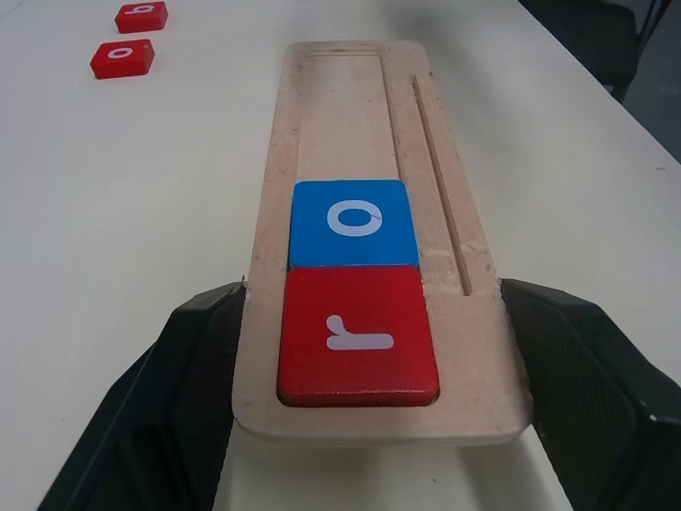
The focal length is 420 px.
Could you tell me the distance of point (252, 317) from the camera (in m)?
0.094

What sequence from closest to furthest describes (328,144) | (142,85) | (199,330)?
(199,330), (328,144), (142,85)

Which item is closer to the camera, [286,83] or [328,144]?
[328,144]

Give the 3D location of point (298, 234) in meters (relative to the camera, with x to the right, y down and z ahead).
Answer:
(-0.010, -0.006, 0.107)

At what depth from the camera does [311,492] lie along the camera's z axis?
90 mm

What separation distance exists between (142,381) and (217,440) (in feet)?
0.065

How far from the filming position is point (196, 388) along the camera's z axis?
6.7cm

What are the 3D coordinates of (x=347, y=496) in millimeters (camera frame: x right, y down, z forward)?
(2, 52, 90)

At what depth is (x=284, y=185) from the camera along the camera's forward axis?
0.125 m

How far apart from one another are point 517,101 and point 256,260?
0.522 ft

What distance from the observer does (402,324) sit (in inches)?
3.42

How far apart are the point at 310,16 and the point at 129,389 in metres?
0.281

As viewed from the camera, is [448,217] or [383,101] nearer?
[448,217]

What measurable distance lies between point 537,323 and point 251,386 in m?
0.058

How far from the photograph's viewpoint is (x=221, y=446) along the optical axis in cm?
7.7

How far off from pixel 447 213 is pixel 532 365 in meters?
0.049

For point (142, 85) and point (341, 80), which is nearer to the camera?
point (341, 80)

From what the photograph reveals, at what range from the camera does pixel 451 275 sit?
4.03 inches

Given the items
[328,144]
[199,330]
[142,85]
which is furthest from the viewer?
[142,85]

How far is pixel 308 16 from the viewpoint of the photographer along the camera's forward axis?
10.96 inches

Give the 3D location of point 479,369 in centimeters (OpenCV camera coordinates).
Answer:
(2.8, 2.3, 8.5)

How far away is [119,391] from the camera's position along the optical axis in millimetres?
65

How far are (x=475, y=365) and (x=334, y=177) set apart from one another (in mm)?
69
